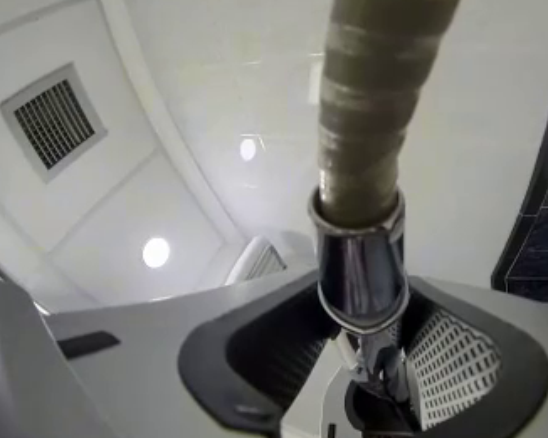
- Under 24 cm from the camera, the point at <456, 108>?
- no
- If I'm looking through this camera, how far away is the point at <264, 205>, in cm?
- approx. 109.5 cm
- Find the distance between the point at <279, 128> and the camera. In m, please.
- approx. 0.725 m
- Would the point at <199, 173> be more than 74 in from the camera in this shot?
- no
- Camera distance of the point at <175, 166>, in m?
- approx. 1.114 m
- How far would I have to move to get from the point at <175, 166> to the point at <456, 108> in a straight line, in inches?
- approx. 42.2 in
